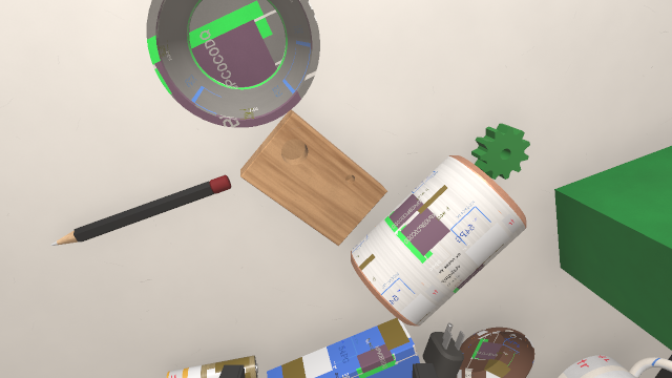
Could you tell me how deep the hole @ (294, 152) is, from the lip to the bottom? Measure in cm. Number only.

1.3

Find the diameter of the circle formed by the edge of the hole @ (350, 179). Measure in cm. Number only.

0.7

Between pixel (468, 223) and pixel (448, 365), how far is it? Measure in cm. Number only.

15.9

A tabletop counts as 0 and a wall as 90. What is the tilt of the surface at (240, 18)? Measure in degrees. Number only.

0

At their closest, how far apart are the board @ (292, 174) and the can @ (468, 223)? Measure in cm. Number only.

0.9

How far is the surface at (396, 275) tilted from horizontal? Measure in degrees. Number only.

38

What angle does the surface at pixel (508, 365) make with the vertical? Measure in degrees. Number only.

45

